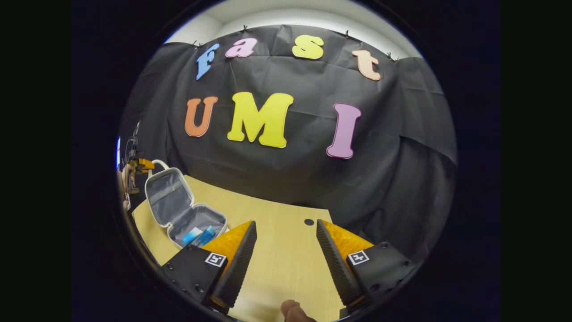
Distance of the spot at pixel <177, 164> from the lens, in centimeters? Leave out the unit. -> 90.8
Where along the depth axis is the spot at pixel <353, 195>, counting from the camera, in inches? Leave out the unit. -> 29.7
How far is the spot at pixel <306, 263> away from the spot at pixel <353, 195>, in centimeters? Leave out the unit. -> 50.4
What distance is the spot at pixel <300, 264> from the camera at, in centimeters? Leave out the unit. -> 43.4
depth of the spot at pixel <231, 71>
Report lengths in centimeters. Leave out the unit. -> 62.2
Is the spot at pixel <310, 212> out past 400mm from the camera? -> Yes.
